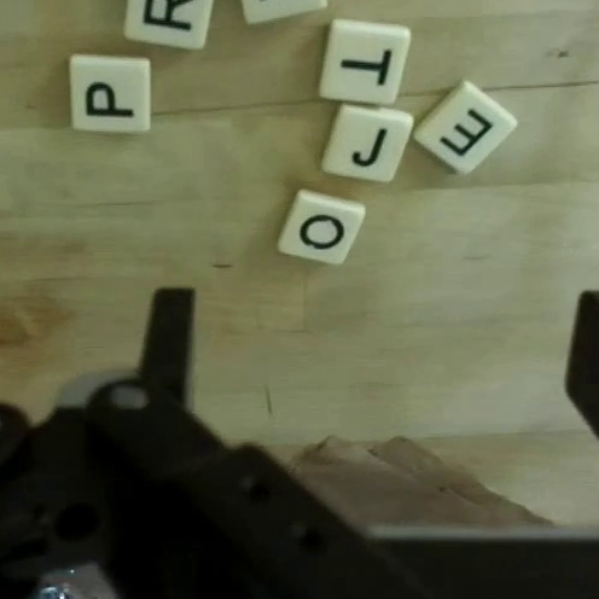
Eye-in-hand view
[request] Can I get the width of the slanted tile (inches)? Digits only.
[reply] 0.8
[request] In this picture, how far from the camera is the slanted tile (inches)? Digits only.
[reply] 8.5
